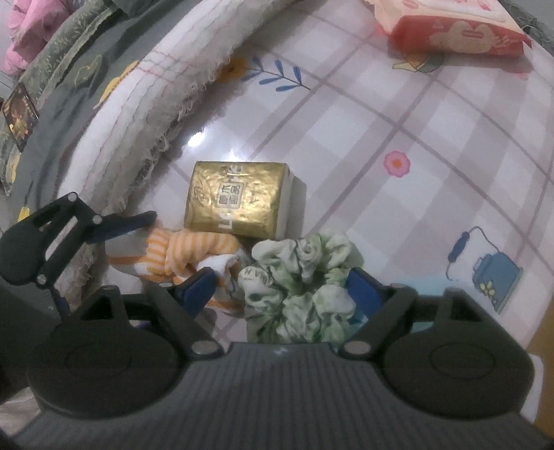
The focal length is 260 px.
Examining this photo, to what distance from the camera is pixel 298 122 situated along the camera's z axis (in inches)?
8.16

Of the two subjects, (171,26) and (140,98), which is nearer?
(140,98)

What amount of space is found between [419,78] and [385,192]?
4.75 inches

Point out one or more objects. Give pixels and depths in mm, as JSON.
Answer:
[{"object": "green-and-white scrunchie", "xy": [301, 287], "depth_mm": 140}, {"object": "gold packet", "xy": [239, 200], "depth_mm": 173}, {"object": "striped cloth", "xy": [187, 252], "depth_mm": 165}]

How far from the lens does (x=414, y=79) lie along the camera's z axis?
190 mm

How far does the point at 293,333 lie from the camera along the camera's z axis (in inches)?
5.29

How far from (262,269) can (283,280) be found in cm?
1.4

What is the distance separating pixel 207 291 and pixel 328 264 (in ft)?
0.219

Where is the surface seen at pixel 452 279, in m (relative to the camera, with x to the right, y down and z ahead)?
(0.125, 0.050, 0.153)

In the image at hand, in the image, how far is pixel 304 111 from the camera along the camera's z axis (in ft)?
0.682

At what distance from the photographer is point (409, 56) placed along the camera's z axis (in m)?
0.195

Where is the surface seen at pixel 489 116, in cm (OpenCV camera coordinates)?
(19.1, -8.8, 16.5)

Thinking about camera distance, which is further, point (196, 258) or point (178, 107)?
point (178, 107)

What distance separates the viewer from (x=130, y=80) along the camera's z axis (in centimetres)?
19.0

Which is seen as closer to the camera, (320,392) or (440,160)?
(320,392)

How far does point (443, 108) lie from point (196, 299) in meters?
0.233

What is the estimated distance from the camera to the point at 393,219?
175 millimetres

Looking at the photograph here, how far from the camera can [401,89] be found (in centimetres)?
19.1
